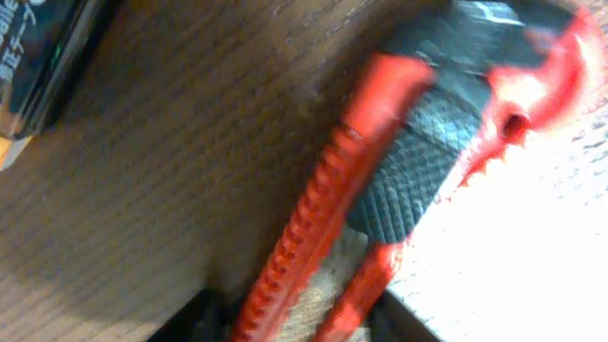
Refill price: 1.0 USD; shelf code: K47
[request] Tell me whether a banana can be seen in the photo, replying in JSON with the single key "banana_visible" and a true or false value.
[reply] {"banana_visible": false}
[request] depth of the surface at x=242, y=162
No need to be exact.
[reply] 8 cm
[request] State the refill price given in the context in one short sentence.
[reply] The refill price is 1.0 USD.
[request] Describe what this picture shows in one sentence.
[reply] A blurry close-up shows red ridged pieces around a dark grey object, with a black item bearing Japanese text in the corner and a bright glare on one side.
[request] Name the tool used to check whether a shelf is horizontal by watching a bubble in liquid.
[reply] a spirit level
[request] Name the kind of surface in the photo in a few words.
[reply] a brown wood-grain surface
